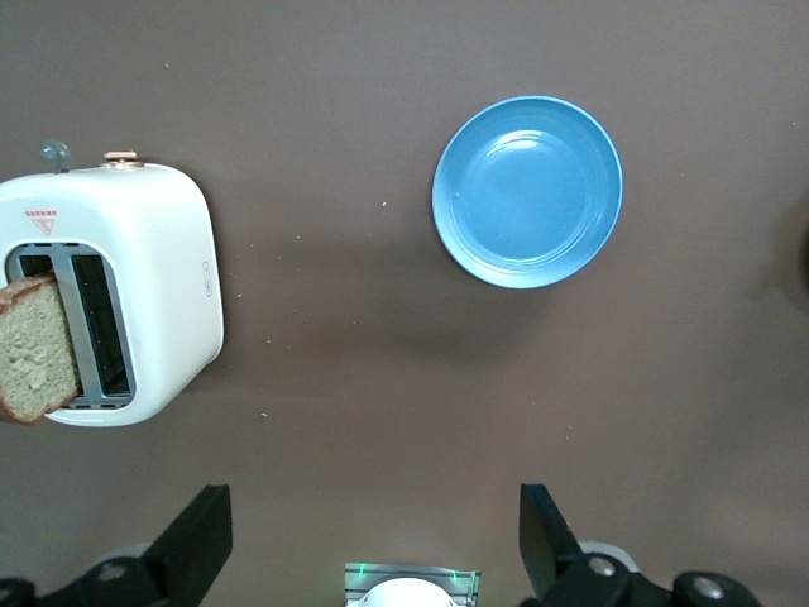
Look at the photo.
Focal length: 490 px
> Would the round blue plate go between two walls 14 inches apart? Answer yes or no.
Yes
> How far would I have to move to get from the round blue plate at (529, 183) to the bread slice at (38, 361) in a straight line (inches)? Reply in plain English.
My estimate is 19 inches.
> What distance separates the bread slice from the camera (inches)? Reply in plain English.
Depth: 15 inches.
